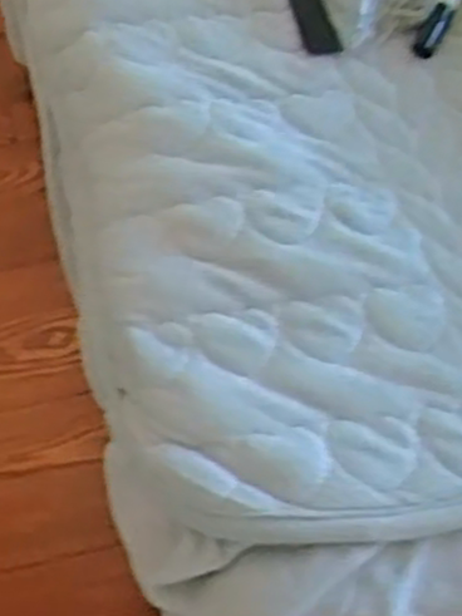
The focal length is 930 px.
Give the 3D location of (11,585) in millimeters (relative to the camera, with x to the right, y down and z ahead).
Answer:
(-200, 250, 879)

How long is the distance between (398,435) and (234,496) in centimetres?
8.6

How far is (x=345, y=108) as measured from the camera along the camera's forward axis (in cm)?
54.1

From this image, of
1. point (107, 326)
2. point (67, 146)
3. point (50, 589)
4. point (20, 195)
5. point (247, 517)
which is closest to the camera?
point (247, 517)

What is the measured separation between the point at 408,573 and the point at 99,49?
329 millimetres

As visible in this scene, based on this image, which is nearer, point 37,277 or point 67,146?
point 67,146

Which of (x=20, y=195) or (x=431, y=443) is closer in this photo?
(x=431, y=443)

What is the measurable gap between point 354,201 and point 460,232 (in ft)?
0.197

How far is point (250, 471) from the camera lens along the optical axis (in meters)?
0.447

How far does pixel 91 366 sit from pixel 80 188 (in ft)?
0.355

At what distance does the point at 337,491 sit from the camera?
44.7cm

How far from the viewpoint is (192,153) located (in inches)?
20.15

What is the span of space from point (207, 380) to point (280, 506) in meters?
0.069

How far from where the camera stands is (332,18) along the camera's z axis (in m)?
0.564

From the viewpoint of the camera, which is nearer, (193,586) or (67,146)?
(193,586)

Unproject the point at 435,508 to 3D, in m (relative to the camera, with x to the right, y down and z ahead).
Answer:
(0.094, 0.092, 0.452)

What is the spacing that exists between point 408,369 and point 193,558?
0.455ft

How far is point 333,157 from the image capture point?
1.707 feet

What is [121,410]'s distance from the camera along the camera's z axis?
0.489 metres

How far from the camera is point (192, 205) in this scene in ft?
1.640

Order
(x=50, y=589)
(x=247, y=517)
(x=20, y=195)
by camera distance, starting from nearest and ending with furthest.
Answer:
(x=247, y=517), (x=50, y=589), (x=20, y=195)

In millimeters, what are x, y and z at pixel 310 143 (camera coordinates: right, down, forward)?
(45, -93, 522)

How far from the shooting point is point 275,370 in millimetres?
472
